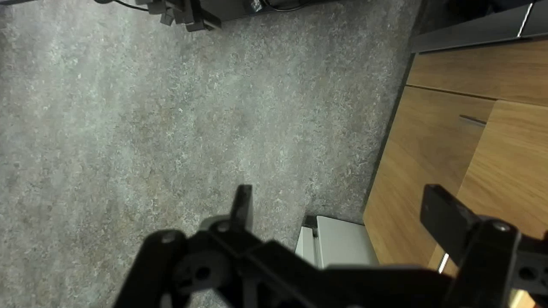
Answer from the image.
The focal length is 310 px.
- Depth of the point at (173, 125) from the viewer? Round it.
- 118cm.
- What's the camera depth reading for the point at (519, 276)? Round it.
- 11cm.
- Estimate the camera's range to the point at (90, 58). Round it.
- 115cm.
